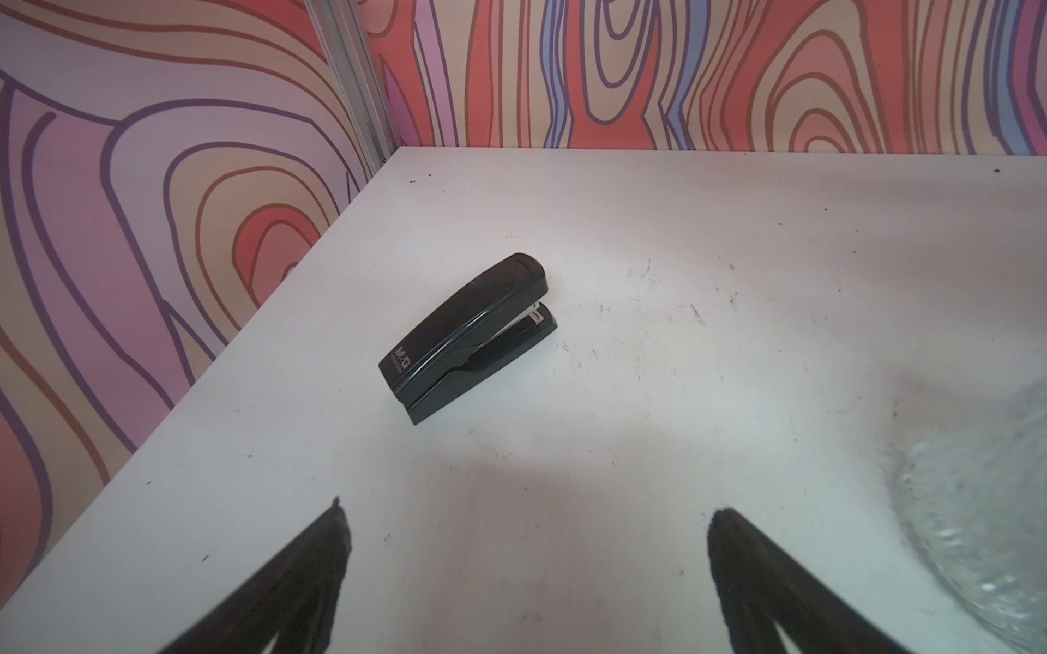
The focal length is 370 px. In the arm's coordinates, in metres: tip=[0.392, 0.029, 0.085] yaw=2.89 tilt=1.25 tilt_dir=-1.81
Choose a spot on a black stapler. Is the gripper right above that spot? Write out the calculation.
Black stapler: at (469, 340)
Going straight down, the gripper lands at: (536, 592)
Error right in the picture ≈ -0.031 m
Error up in the picture ≈ 0.096 m
Picture right, in the arm's axes = (cos(yaw), sin(yaw)) = (cos(2.89), sin(2.89)) = (-0.969, 0.249)
Picture up, in the arm's axes = (-sin(yaw), cos(yaw)) = (-0.249, -0.969)
Move = error right × picture right + error up × picture up = -0.031 × (-0.969, 0.249) + 0.096 × (-0.249, -0.969) = (0.006, -0.101) m
New position = tip + move = (0.392, 0.029) + (0.006, -0.101) = (0.398, -0.072) m
Length of the move = √(0.006² + (-0.101)²) = 0.101 m
Lined up (within 0.02 m)? 0.101 ≥ 0.02, so no
